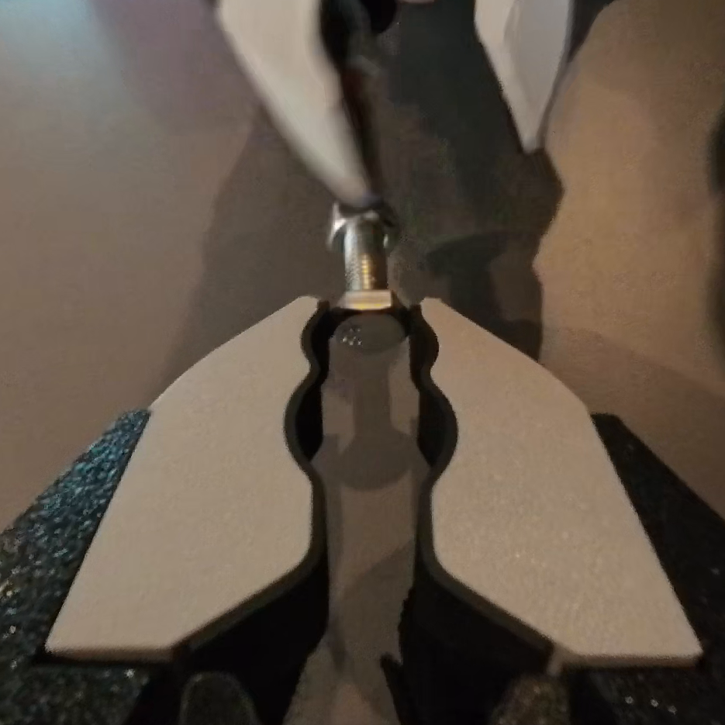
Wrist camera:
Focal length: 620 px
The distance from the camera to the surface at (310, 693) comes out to 14.2 centimeters.
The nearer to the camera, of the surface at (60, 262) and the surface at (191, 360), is the surface at (191, 360).
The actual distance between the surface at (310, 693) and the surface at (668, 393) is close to 10.9 centimeters.
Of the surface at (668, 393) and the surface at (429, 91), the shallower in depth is the surface at (668, 393).
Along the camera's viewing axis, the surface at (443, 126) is 20.2 centimeters out.
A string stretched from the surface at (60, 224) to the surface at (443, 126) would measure 14.0 centimeters.
